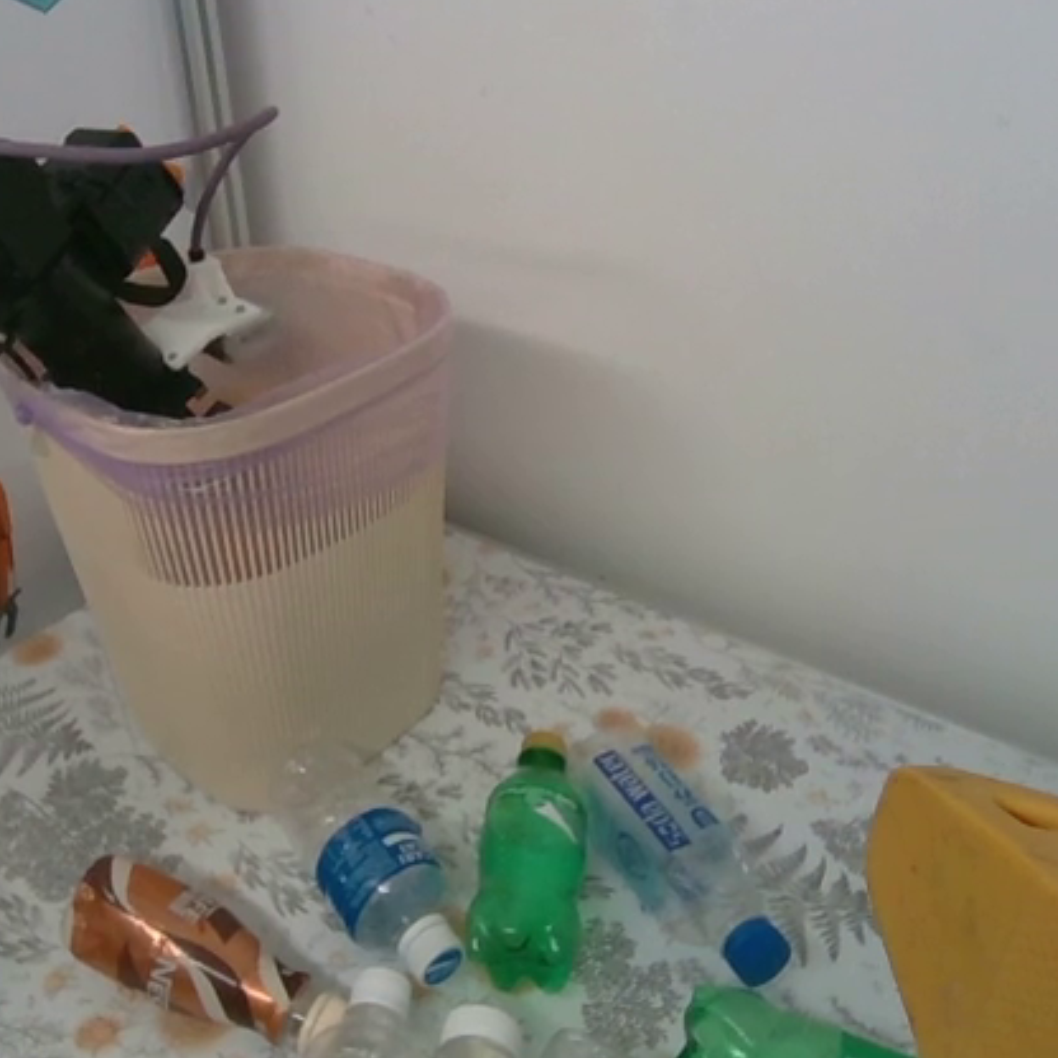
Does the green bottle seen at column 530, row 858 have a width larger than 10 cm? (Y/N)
N
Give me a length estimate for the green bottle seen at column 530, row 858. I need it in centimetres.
I'd put the green bottle seen at column 530, row 858 at 15.5 cm.
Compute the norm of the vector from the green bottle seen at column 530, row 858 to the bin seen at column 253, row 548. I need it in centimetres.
About 23.0 cm apart.
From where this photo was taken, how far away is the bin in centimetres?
Around 54.6 cm.
